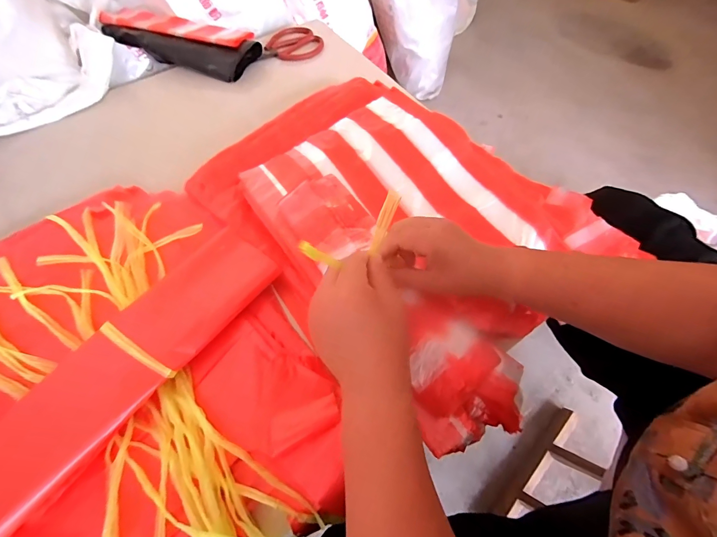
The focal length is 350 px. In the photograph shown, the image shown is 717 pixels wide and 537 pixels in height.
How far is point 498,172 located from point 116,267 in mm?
546

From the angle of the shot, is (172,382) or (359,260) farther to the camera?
(172,382)

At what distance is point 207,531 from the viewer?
30.0 centimetres

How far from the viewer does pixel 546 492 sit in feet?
2.433

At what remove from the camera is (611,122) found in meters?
1.261

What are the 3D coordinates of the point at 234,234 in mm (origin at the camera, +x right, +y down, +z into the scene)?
(-169, -46, 474)

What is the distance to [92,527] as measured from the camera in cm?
32.7

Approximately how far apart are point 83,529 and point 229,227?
34.8cm

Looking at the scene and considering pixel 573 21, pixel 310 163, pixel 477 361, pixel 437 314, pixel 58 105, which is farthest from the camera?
pixel 573 21

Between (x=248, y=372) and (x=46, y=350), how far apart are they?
0.241 metres

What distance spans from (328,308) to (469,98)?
1.295 meters

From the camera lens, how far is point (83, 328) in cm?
41.7

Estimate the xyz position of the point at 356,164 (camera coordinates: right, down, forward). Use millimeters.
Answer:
(-3, -152, 504)

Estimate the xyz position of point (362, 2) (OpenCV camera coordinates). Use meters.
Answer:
(0.011, -0.774, 1.004)

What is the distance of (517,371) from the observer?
394 mm

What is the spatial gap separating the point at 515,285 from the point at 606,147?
120.4 cm

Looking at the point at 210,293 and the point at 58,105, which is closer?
the point at 210,293

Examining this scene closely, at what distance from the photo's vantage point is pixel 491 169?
52.3cm

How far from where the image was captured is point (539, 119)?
1.259 meters

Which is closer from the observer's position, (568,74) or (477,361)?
(477,361)

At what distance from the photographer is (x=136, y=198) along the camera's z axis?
1.642ft

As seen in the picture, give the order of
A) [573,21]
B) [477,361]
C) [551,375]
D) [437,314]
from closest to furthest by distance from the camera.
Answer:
[477,361]
[437,314]
[551,375]
[573,21]

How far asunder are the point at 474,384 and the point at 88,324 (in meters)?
0.451
